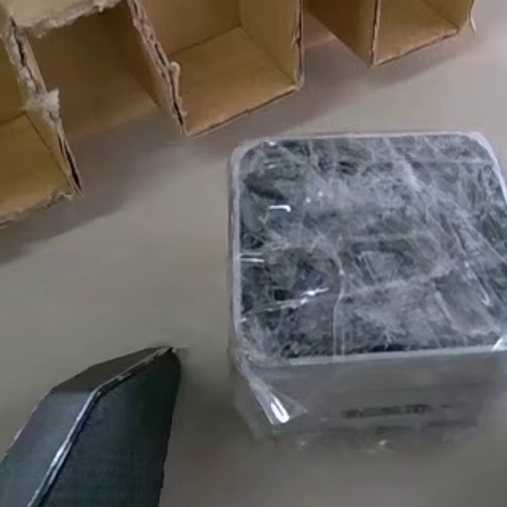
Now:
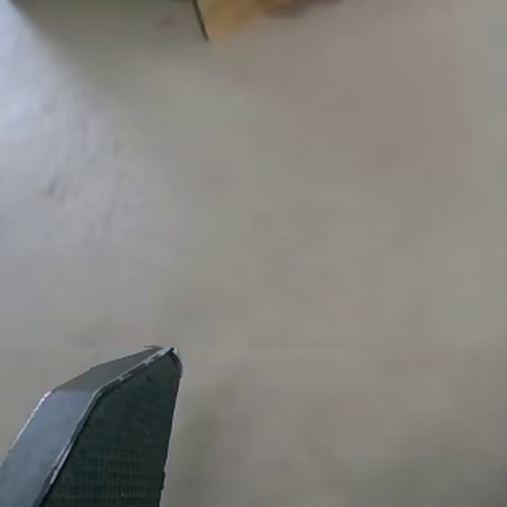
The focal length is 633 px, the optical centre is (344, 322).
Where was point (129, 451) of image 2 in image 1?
on the gripper
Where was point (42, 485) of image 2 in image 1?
on the gripper
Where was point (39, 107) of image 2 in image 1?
out of view
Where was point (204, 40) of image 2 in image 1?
out of view
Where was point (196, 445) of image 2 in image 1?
moved
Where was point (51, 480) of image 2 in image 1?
on the gripper
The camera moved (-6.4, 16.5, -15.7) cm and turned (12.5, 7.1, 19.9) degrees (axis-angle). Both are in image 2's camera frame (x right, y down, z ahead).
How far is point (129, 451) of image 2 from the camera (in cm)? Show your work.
In image 1: it moves with the camera, so can't triangulate
Estimated depth ≈ 8.0 cm
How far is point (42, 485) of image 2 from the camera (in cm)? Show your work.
In image 1: it moves with the camera, so can't triangulate
Estimated depth ≈ 6.1 cm
